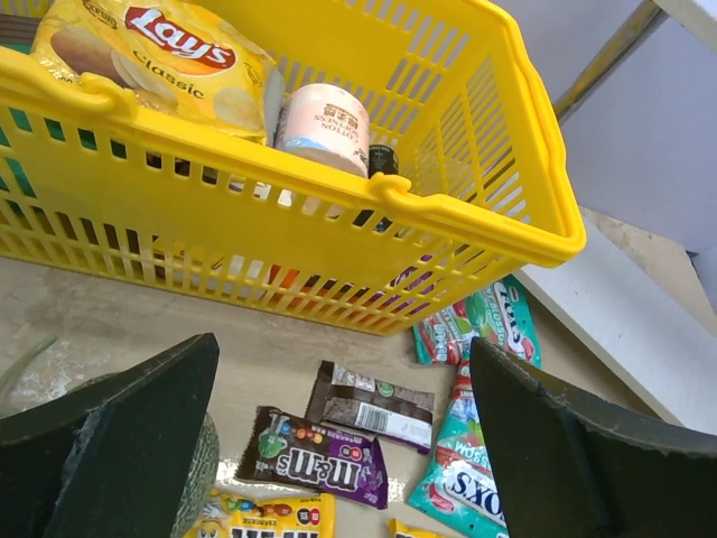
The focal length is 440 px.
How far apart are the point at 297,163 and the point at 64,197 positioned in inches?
6.46

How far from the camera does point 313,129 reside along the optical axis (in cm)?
44.3

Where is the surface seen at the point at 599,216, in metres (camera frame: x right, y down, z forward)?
(0.431, -0.102, 0.797)

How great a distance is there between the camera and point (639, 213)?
2.665 feet

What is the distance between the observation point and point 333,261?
33.1 centimetres

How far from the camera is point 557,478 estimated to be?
0.272 feet

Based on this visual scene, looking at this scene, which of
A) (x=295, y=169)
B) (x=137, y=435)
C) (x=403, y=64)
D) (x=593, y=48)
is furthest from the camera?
(x=593, y=48)

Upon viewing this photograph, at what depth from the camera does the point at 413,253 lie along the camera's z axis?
313mm

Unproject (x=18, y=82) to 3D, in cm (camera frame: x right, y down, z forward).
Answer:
(-15.1, -8.3, 18.9)

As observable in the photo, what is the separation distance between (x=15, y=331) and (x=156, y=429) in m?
0.333

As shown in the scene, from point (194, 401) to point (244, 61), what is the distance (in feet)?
1.140

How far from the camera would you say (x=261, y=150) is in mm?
229

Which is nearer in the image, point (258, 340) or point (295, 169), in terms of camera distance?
point (295, 169)

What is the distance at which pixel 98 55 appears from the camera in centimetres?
26.4

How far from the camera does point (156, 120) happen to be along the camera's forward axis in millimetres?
210

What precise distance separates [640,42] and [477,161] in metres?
0.217

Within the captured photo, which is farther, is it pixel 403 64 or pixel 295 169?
pixel 403 64

